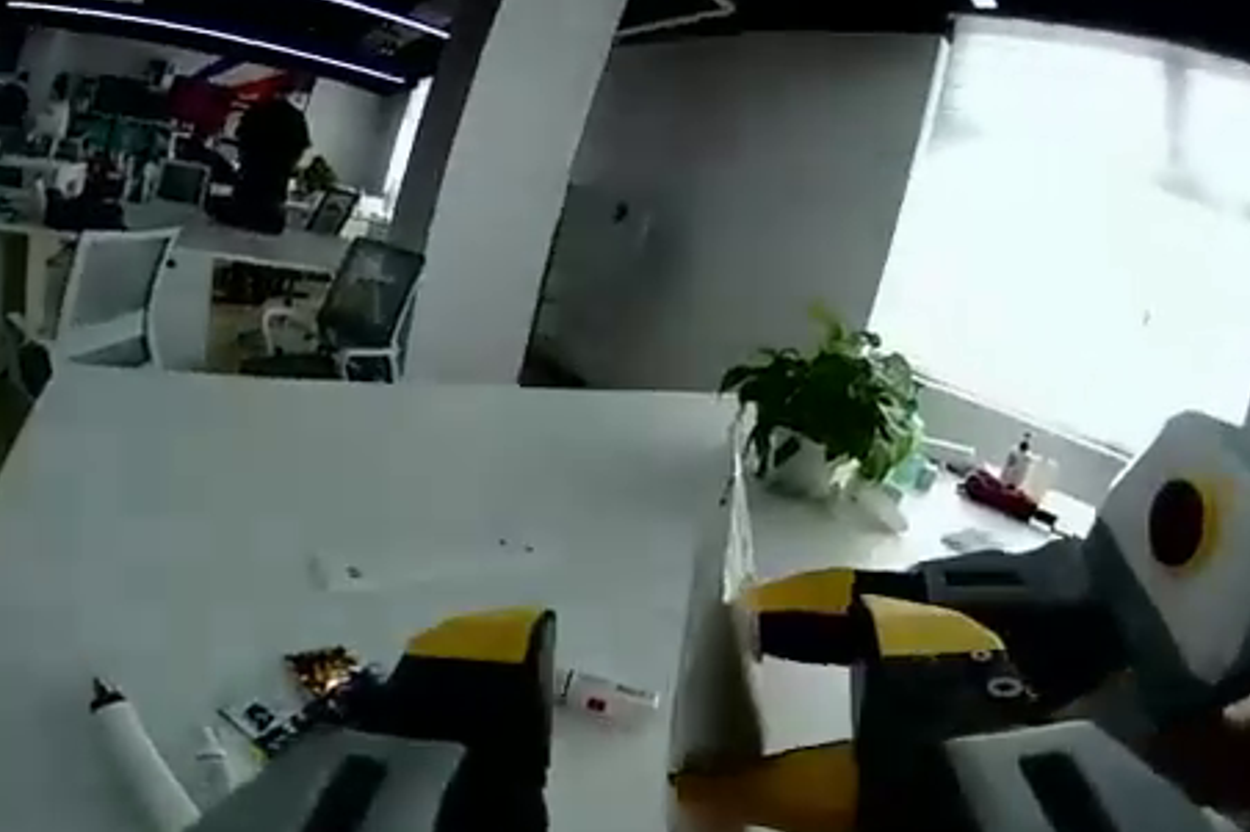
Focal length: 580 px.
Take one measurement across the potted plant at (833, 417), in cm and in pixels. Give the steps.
True span ≈ 33.2 cm
Edge pixels: (786, 348), (878, 483)
Apparent span = √((878 − 786)² + (483 − 348)²) = 163 px
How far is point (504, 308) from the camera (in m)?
3.073
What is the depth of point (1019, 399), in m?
2.238
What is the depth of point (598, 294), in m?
3.665
